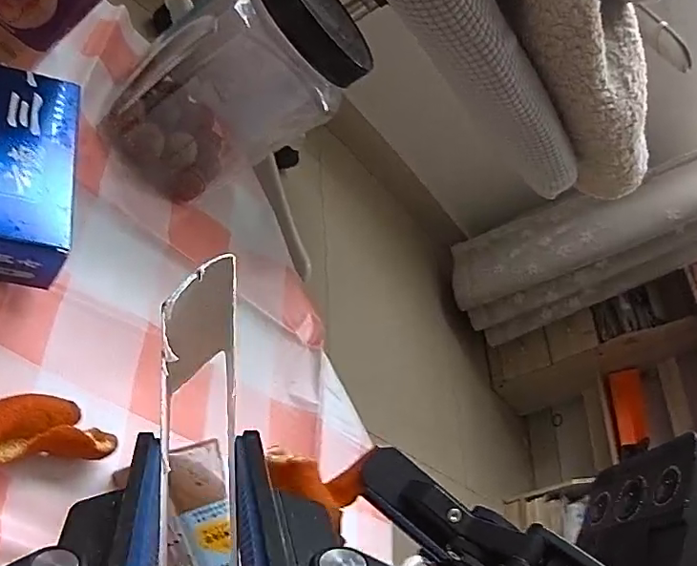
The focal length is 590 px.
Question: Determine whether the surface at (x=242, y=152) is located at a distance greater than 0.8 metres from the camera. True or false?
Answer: False.

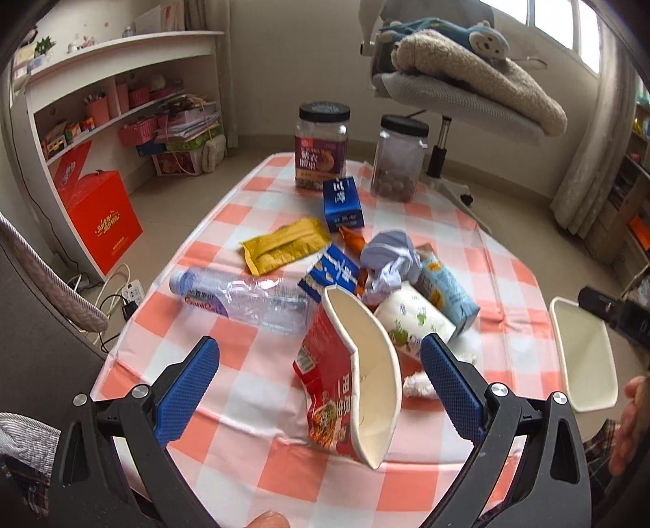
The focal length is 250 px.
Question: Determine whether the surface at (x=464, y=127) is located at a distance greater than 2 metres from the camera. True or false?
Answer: False.

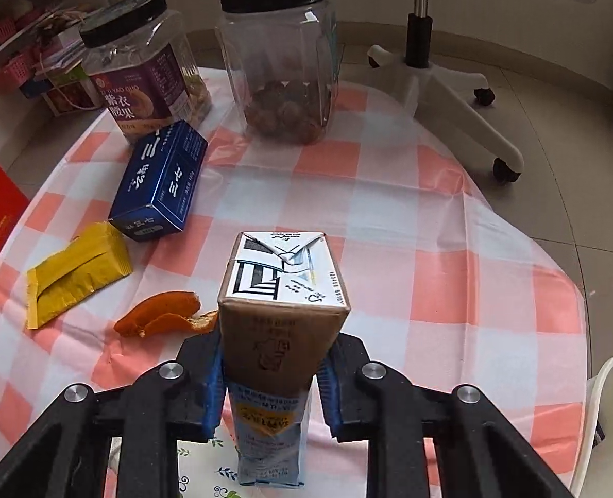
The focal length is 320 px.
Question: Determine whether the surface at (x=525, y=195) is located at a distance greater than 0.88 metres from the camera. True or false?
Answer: False.

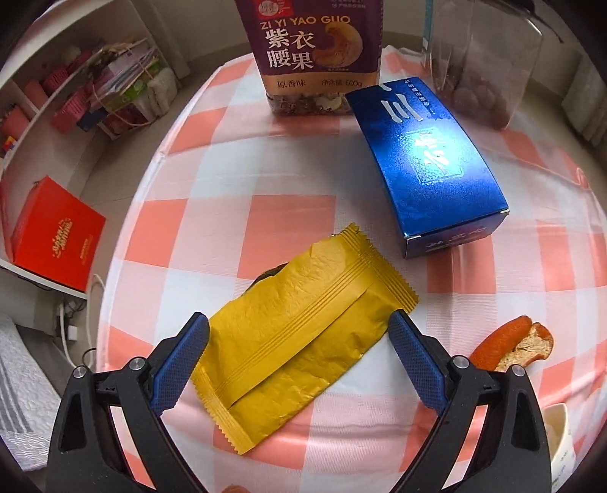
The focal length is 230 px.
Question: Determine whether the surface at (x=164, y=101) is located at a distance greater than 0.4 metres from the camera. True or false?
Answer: True.

